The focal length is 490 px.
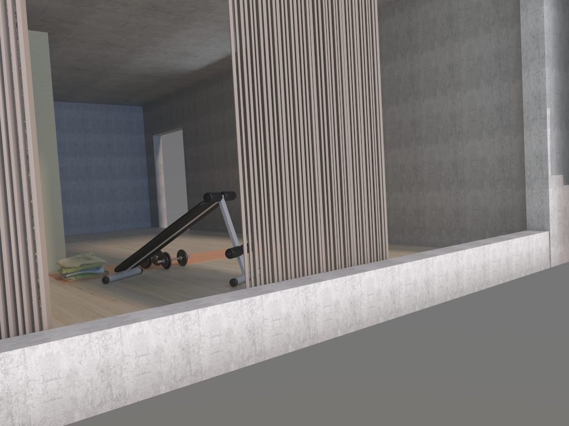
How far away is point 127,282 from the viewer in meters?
4.30

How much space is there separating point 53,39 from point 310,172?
4.95m

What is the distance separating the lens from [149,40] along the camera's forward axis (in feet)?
21.1

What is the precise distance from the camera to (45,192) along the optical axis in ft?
17.0

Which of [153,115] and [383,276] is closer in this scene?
[383,276]

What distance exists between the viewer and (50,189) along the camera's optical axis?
17.1ft

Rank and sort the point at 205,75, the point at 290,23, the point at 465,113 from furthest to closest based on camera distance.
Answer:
the point at 205,75 > the point at 465,113 > the point at 290,23

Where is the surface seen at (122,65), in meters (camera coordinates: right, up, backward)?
(-2.49, 2.28, -7.59)

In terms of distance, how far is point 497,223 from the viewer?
481 cm

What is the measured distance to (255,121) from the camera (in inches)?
101

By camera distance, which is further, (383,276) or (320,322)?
(383,276)

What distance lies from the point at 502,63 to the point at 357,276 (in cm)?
311

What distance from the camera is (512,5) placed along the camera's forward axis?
4.54 m

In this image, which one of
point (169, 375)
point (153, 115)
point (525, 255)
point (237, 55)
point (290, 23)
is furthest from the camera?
point (153, 115)

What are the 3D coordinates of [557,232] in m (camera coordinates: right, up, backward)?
(2.32, -0.16, -4.20)

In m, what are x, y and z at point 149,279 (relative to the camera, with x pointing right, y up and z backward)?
(-1.20, -0.59, -4.38)

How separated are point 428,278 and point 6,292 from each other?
231 centimetres

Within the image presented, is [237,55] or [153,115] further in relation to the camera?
[153,115]

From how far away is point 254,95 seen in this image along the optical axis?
255 centimetres

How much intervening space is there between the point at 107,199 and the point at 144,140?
160 centimetres

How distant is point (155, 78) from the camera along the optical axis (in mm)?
8587

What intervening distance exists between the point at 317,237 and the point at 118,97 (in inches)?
332

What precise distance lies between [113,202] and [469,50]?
8311 mm
